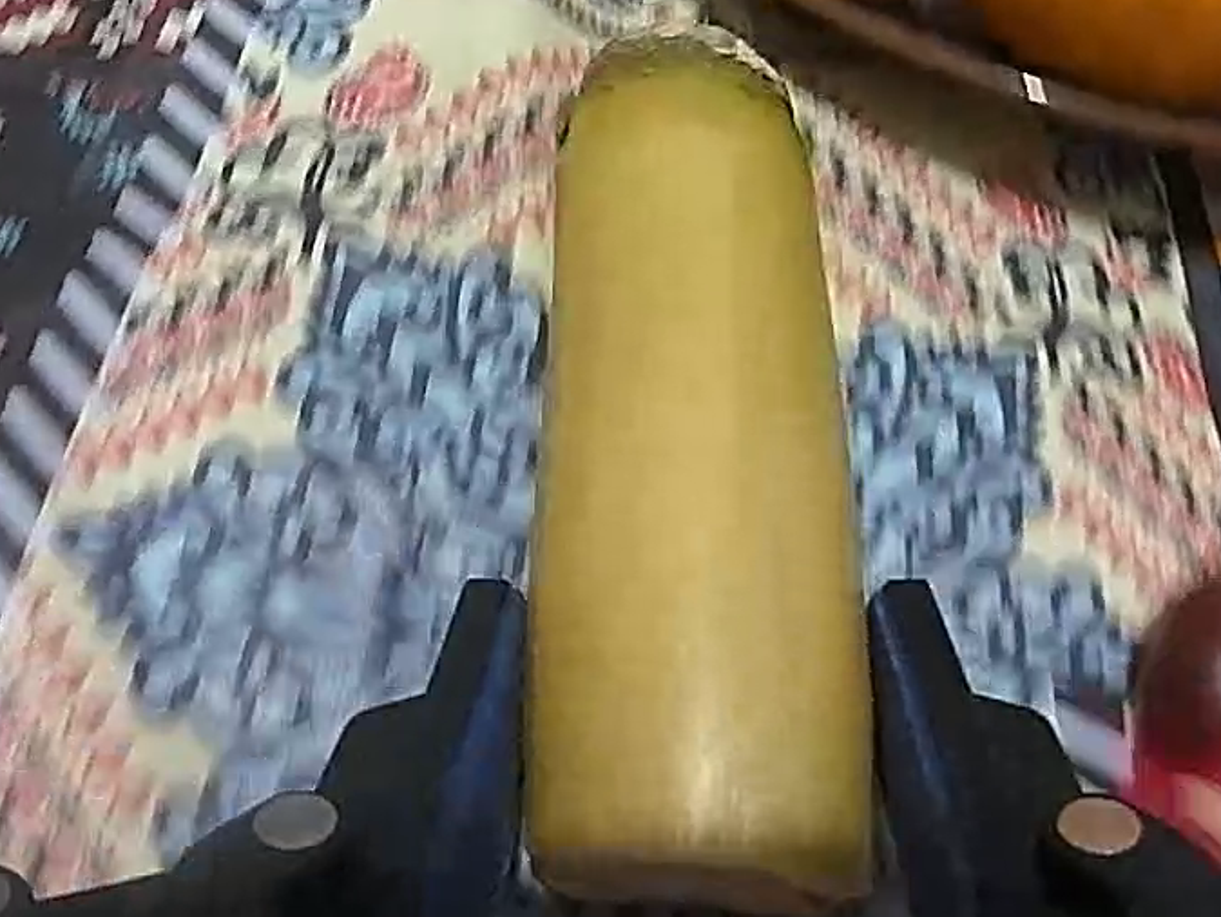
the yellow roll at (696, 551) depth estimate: 105 mm
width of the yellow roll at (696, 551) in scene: 33 mm
